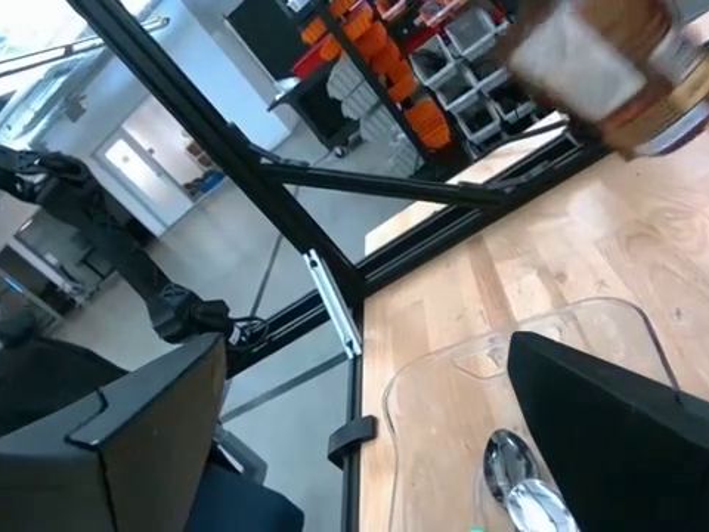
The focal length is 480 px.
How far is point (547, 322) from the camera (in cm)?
43.2
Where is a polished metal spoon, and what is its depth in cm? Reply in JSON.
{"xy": [510, 464], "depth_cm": 33.3}
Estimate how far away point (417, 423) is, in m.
0.452
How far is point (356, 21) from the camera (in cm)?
238.8
